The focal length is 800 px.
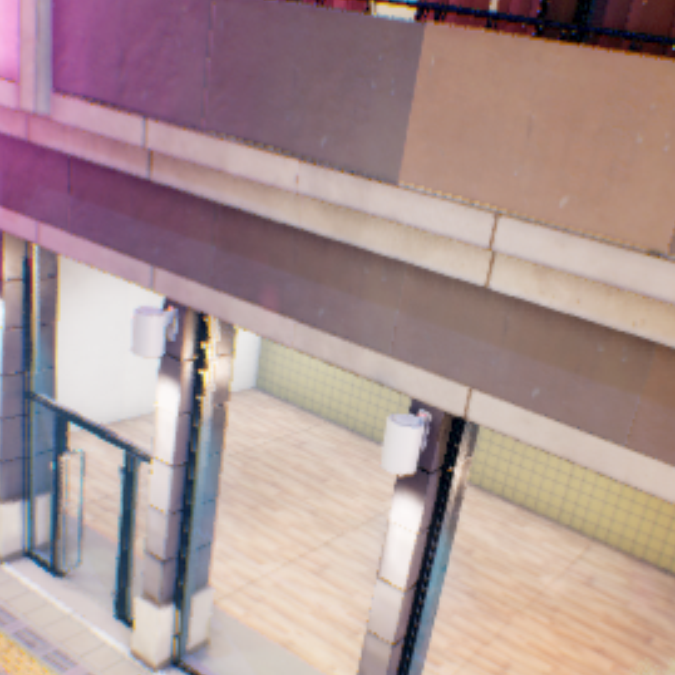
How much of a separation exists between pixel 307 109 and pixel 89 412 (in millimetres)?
9842

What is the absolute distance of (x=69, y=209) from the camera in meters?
8.64

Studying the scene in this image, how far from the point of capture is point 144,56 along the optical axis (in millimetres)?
7343

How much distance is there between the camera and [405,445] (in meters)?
5.98

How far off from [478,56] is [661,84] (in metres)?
1.25

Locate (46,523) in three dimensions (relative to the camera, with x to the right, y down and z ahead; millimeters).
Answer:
(-3782, 2520, 10932)

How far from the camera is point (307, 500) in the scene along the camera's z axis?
13299 millimetres

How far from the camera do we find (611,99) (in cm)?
489

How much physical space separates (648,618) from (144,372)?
9858 millimetres

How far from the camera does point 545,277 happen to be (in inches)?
212

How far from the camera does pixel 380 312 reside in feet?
21.0

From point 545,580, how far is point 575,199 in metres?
8.37

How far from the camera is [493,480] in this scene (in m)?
14.5

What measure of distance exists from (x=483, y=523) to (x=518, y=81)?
9.55 meters

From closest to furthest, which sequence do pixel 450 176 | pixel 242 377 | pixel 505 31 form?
1. pixel 450 176
2. pixel 505 31
3. pixel 242 377

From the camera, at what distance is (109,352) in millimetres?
14705

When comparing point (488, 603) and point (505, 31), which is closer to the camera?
point (505, 31)

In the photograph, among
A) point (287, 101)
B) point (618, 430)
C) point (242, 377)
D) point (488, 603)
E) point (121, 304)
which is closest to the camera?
point (618, 430)

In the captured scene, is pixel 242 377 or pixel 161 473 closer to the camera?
pixel 161 473

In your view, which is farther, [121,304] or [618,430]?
[121,304]

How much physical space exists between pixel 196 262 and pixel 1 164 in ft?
9.77

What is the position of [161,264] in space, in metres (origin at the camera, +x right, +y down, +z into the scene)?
(-1.59, -0.63, 7.91)

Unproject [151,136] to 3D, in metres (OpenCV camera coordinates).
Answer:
(-1.55, -1.68, 7.44)
